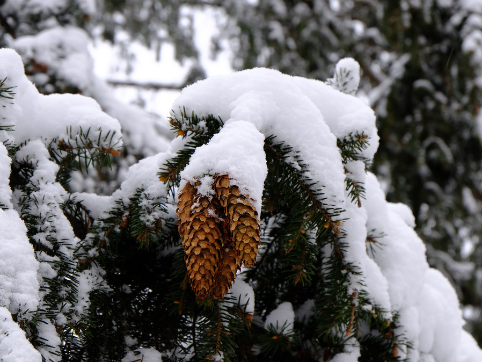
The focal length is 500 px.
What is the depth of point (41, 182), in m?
0.55
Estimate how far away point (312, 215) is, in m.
0.56
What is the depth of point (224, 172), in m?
0.46
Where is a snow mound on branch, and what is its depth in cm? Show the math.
Position in the image: (299, 132)
Edges: (216, 76), (389, 303)
Span in pixels = sqrt((389 - 216)^2 + (303 - 76)^2) = 285 px
True span ≈ 31.8 cm
Depth = focal length * true span / span in pixels = 500 * 31.8 / 285 = 55.8 cm
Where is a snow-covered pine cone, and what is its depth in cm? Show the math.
Position in the image: (201, 239)
Edges: (194, 189), (204, 297)
Span in pixels = sqrt((204 - 194)^2 + (297 - 189)^2) = 108 px
True span ≈ 9.7 cm
Depth = focal length * true span / span in pixels = 500 * 9.7 / 108 = 44.9 cm
